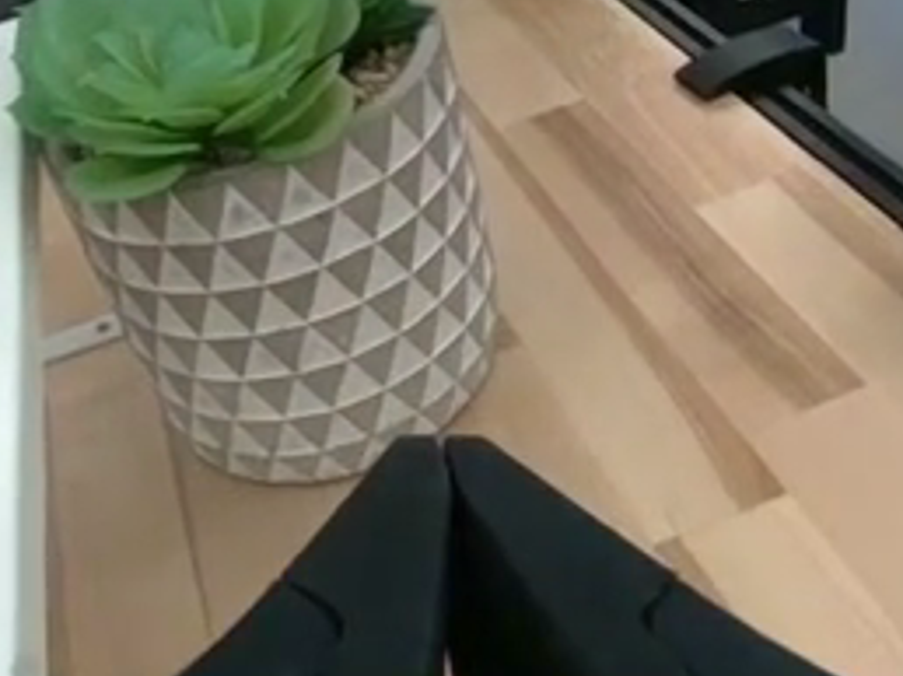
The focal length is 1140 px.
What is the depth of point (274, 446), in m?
0.392
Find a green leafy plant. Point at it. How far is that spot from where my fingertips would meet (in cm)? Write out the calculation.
Where the fingertips would meet: at (448, 501), depth ≈ 11.0 cm
Green leafy plant: at (183, 43), depth ≈ 32.2 cm
Ahead = object depth - fingertip depth = 32.2 - 11.0 = 21.2 cm
Right of the fingertips ≈ -5.5 cm
Down from the fingertips ≈ -9.2 cm
Total distance = √(ahead² + right² + down²) = √(21.2² + (-5.5)² + (-9.2)²) = 23.8 cm
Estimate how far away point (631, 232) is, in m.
0.471
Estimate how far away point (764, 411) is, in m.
0.379
